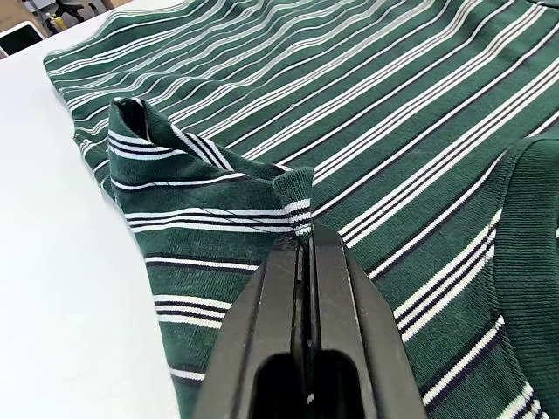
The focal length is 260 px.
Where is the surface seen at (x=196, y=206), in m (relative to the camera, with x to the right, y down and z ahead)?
(-0.040, -0.008, 0.115)

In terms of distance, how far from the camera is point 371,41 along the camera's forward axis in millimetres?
219

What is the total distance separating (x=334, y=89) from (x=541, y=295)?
0.547 ft

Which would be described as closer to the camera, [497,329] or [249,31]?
[497,329]

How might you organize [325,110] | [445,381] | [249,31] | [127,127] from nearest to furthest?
[445,381] → [127,127] → [325,110] → [249,31]

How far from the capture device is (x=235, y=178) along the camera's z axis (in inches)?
4.68

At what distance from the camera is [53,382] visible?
11.0 cm

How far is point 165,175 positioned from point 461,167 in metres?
0.148

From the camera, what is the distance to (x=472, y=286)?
0.334 ft

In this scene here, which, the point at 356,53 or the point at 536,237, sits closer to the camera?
the point at 536,237

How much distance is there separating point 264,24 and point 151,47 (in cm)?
11.9

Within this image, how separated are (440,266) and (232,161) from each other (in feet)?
0.330

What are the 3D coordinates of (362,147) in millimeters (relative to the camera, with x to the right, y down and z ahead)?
(43, -45, 154)

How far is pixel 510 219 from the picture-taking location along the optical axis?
0.113 meters

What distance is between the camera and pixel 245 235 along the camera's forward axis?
0.345 feet

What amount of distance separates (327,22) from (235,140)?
6.55 inches

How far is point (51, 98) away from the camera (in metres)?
0.264

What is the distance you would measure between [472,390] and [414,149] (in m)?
0.114

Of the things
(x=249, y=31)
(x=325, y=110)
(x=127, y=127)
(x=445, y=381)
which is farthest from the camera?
(x=249, y=31)

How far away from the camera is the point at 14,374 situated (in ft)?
0.372

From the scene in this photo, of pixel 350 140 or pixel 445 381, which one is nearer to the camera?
pixel 445 381

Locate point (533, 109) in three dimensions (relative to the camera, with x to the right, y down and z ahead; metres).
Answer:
(0.143, -0.067, 0.153)

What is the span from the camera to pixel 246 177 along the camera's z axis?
11.7 centimetres
